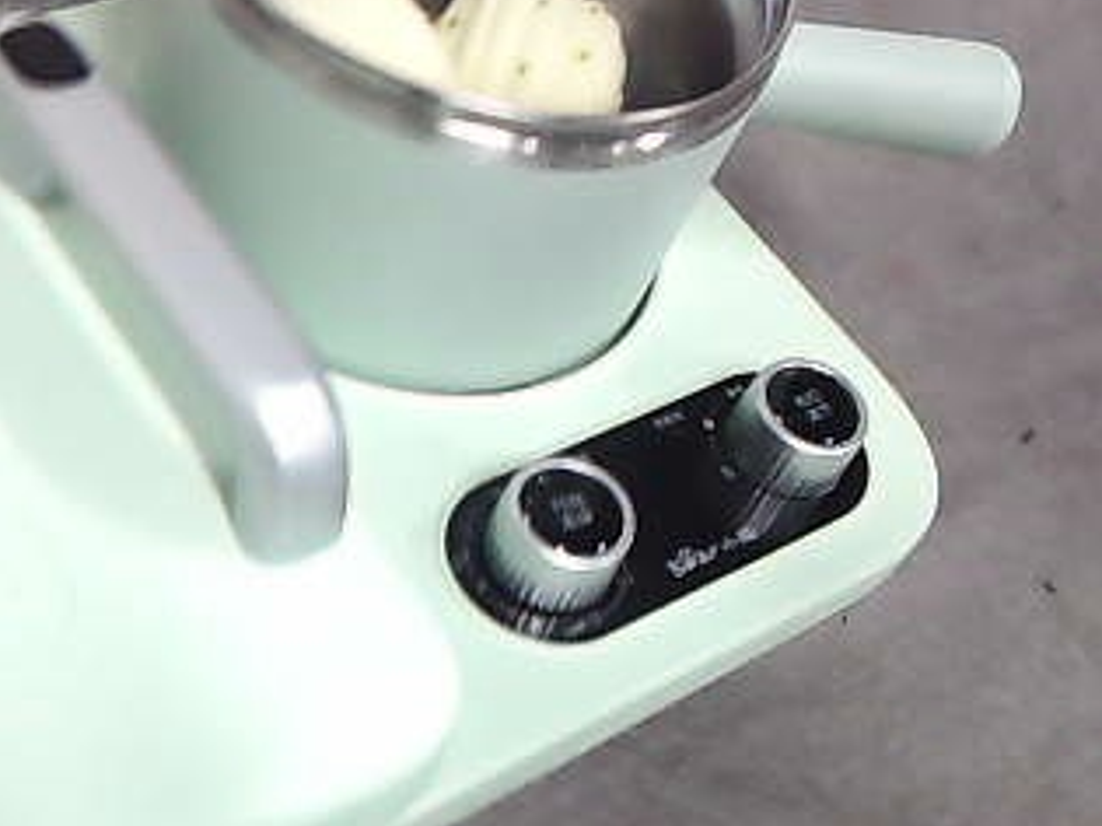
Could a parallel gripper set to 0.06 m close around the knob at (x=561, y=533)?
yes
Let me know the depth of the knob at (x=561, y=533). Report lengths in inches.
roughly 14.6 in
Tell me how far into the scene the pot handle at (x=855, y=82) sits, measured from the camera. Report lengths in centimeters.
roughly 42.8 cm
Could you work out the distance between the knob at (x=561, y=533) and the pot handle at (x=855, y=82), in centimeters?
roughly 15.9 cm
